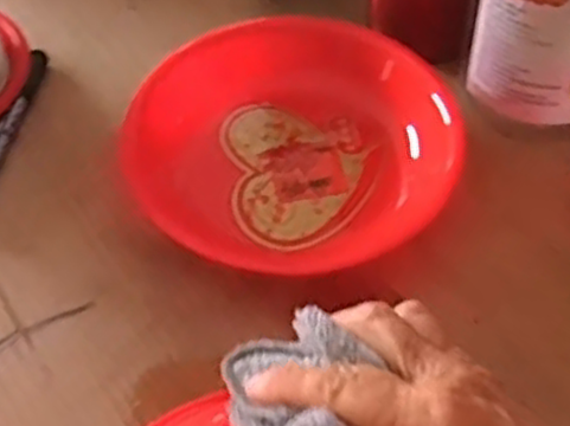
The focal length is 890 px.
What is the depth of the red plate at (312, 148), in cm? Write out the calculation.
Edges: (117, 148), (465, 145)
Actual size ≈ 20.4 cm
Apparent size = √((465 − 117)² + (148 − 145)²) = 348 px
Depth = focal length × actual size / apparent size = 890 × 20.4 / 348 = 52.2 cm
